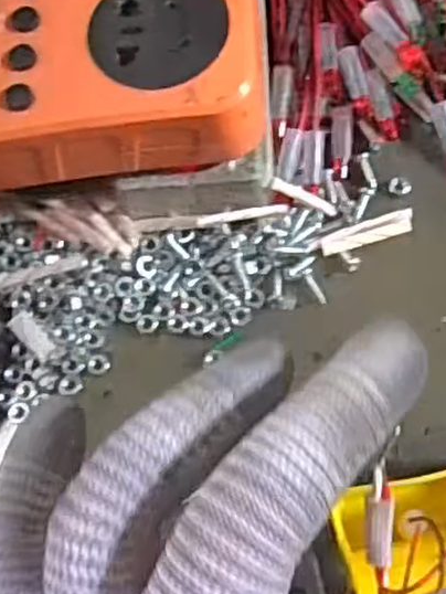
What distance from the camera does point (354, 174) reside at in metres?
0.278

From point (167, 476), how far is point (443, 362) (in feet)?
0.441

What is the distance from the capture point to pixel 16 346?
0.896 feet

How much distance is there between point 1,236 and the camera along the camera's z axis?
286mm

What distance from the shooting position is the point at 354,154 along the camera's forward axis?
0.281 meters

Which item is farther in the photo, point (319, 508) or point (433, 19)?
point (433, 19)

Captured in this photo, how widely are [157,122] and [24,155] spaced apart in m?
0.043

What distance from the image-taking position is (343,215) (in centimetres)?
27.4

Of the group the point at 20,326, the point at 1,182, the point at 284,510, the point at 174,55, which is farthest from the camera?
the point at 20,326

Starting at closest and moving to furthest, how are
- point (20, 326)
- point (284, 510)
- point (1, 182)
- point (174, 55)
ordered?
point (284, 510), point (174, 55), point (1, 182), point (20, 326)

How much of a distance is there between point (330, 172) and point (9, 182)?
110 millimetres

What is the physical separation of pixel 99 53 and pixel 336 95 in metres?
0.090

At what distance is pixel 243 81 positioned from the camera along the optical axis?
0.732ft

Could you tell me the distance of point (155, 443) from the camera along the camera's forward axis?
0.151 meters

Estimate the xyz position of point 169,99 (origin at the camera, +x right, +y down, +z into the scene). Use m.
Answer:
(-0.015, -0.056, 0.222)

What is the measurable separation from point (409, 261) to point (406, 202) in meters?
0.022

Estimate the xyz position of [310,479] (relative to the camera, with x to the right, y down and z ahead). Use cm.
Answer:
(1.5, 3.2, 13.6)

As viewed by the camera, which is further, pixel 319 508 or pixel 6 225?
pixel 6 225

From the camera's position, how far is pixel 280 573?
134 mm

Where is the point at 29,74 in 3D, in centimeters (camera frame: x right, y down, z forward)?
(-5.6, -6.5, 23.1)

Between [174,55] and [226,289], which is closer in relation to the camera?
[174,55]

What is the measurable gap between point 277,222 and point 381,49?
0.237ft

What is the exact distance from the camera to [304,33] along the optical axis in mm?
280
